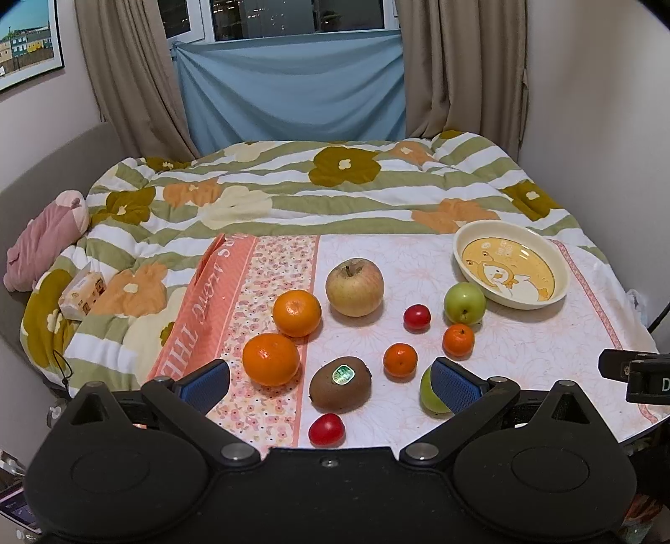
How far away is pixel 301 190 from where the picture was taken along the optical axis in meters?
1.01

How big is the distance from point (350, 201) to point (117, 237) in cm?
76.5

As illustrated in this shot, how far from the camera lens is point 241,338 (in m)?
0.39

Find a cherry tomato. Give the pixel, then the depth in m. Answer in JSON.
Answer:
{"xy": [327, 430], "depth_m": 0.274}

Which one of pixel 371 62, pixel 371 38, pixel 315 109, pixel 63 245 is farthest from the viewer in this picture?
pixel 315 109

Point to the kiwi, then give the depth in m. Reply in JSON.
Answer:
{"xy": [340, 384], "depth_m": 0.294}

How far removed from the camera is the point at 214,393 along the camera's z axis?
125 mm

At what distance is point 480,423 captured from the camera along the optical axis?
0.229 feet

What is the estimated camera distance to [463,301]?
349 millimetres

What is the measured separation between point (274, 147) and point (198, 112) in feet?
2.01

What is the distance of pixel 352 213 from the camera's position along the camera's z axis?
2.940 feet

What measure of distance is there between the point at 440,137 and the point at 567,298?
3.636 feet

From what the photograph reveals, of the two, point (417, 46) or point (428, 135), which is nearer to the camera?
point (417, 46)

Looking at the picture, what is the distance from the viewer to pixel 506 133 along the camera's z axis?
50.41 inches

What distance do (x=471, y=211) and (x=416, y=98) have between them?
0.73 metres

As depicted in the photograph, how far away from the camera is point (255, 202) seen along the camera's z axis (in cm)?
96.2

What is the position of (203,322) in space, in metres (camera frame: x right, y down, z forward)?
(-0.167, 0.042, 0.387)

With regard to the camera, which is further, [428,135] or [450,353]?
[428,135]

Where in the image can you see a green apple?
[431, 393]

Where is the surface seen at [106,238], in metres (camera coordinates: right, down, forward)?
(-0.720, -0.169, 0.812)

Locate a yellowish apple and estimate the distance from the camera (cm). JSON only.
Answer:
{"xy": [355, 287], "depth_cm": 36.1}

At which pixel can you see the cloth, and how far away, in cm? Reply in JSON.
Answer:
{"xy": [524, 335], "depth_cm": 35.2}
